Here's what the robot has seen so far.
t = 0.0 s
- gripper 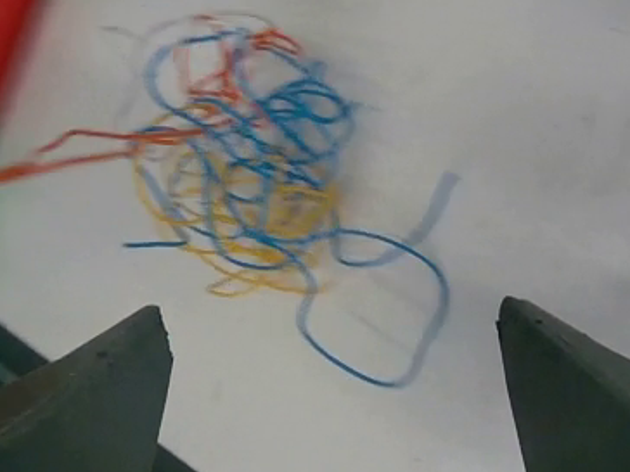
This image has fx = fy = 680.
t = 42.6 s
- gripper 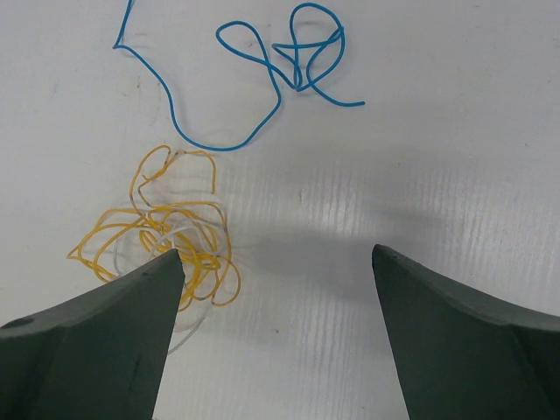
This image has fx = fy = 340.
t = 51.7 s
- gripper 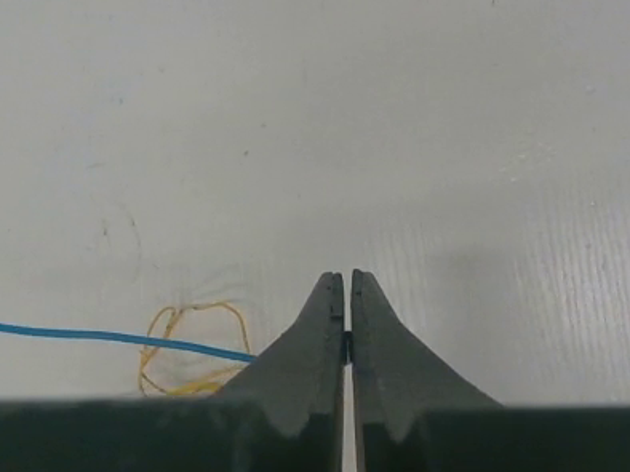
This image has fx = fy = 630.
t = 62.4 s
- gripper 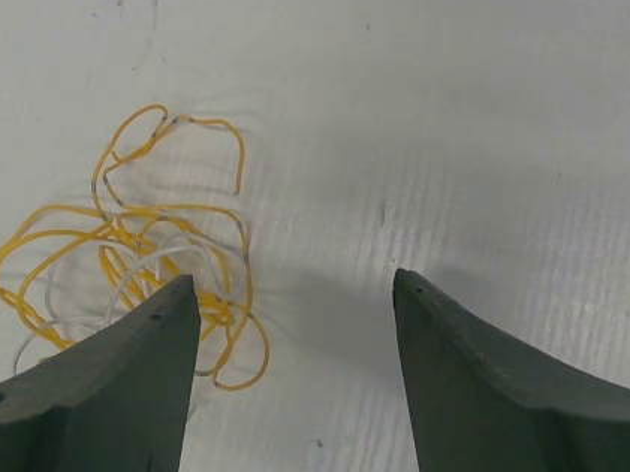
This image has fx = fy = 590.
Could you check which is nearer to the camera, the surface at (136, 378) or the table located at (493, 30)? surface at (136, 378)
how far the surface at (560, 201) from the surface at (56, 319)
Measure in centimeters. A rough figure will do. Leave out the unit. 19
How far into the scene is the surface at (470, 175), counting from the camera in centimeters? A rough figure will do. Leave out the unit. 20
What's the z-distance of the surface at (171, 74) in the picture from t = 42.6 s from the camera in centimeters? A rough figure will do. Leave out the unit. 23
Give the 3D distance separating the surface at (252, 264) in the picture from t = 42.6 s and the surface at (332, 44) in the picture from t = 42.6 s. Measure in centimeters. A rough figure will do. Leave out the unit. 14
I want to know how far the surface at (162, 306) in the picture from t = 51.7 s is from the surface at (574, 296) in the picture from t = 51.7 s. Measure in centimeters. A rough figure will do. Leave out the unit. 20
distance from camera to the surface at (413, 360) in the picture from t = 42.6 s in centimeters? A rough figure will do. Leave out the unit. 11
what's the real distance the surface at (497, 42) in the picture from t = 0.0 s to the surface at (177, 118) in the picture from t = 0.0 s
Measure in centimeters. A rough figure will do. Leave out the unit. 17
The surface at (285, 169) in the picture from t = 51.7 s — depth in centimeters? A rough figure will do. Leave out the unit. 31
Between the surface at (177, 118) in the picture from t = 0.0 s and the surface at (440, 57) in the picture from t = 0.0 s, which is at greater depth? surface at (177, 118) in the picture from t = 0.0 s
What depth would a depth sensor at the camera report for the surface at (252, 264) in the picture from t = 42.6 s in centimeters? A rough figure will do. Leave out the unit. 21
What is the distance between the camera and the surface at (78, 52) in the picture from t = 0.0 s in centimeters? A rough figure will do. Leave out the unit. 41
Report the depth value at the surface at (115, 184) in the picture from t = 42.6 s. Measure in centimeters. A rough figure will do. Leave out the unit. 24
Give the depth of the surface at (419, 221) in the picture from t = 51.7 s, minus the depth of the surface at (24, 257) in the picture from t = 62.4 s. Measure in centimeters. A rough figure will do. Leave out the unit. 5
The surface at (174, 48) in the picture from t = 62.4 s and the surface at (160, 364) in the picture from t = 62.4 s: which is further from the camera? surface at (174, 48) in the picture from t = 62.4 s
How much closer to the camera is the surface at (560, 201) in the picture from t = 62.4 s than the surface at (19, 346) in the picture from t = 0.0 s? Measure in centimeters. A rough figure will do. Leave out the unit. 24
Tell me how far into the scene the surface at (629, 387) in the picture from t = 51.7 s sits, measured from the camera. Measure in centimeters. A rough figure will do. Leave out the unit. 26
